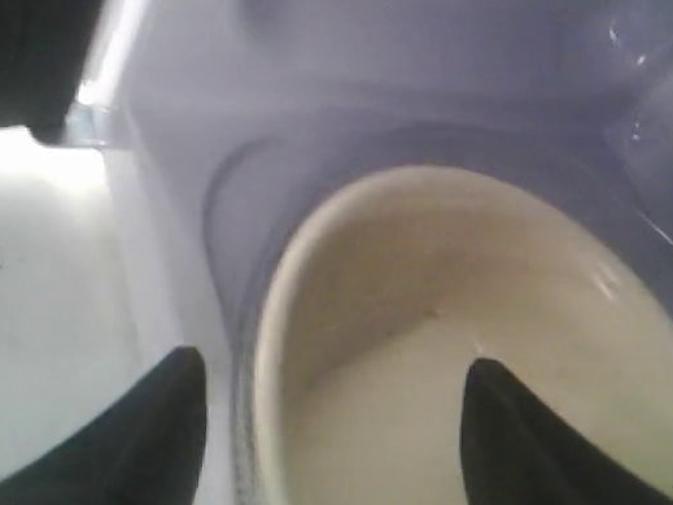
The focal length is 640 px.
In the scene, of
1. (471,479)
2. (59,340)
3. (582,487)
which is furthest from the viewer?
(59,340)

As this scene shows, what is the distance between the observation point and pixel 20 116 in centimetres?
19.1

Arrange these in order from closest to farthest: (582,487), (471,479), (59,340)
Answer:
(582,487) → (471,479) → (59,340)

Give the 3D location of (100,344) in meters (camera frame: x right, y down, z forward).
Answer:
(-0.065, 0.025, 0.179)

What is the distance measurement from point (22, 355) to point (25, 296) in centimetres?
1.7

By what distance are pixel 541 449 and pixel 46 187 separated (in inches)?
6.61

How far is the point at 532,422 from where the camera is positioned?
0.093 metres

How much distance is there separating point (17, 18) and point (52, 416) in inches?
3.98

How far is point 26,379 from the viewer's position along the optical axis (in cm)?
16.6

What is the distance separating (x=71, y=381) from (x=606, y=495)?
0.455 feet

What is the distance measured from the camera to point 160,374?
0.337 feet

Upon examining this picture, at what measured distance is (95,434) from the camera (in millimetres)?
85

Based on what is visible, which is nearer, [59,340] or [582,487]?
[582,487]

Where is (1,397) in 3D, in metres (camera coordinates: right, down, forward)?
(-0.082, 0.036, 0.160)

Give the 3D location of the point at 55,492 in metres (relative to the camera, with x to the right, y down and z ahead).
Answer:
(-0.031, 0.026, 0.071)

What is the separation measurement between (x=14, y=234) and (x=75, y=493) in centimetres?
13.4

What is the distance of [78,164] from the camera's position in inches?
8.19

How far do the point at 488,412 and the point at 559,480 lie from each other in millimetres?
25

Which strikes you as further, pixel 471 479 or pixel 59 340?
pixel 59 340

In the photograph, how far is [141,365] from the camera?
0.182 metres

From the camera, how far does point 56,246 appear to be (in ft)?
0.620

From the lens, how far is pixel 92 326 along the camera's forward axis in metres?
0.181
